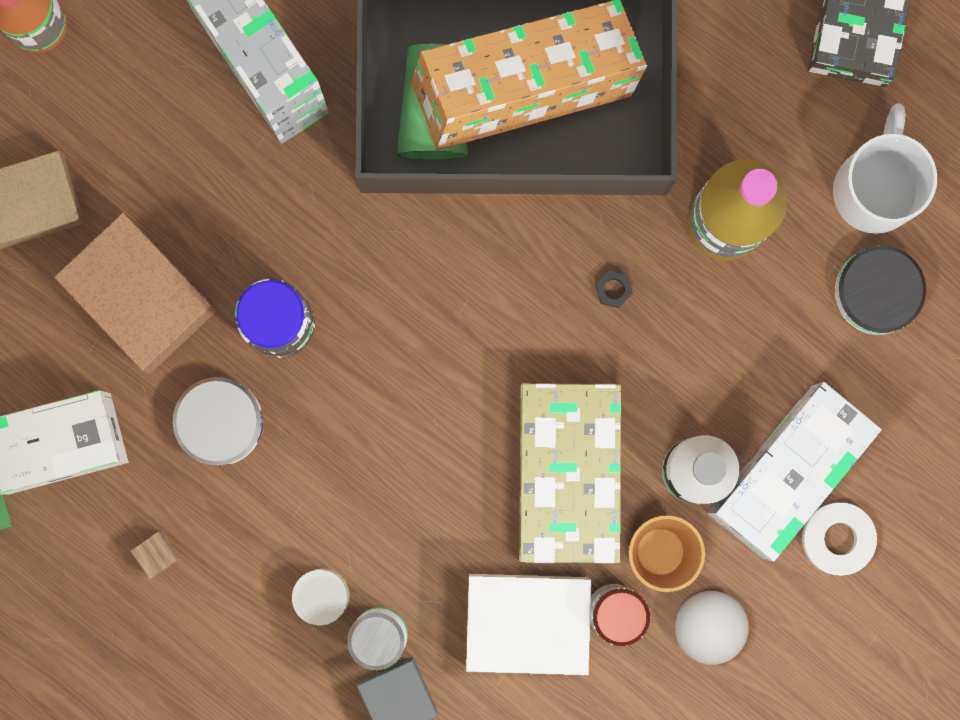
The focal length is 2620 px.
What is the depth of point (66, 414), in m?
2.477
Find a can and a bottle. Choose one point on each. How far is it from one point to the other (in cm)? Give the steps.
Can: pixel (880, 290), depth ≈ 253.0 cm
Bottle: pixel (700, 470), depth ≈ 239.0 cm
Offset across the image ≈ 25.1 cm
Depth offset = 253.0 - 239.0 = 14.0 cm
Total distance = √(offset across the image² + depth offset²) = √(25.1² + 14.0²) = 28.7 cm
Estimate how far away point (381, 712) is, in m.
2.484
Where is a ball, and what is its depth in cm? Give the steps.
Position in the image: (711, 627)
Opposite edges: (712, 591), (712, 664)
Size in pixels = 664 - 591 = 73 px
Real size ≈ 6.9 cm
Distance from the camera = focal length · real size / size in pixels = 2620 · 6.9 / 73 = 247.6 cm
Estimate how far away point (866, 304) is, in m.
2.530
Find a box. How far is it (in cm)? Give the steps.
Position in the image: (570, 473)
Opposite edges: (569, 384), (569, 562)
Size in pixels = 562 - 384 = 178 px
Real size ≈ 16.9 cm
Distance from the camera = focal length · real size / size in pixels = 2620 · 16.9 / 178 = 248.8 cm
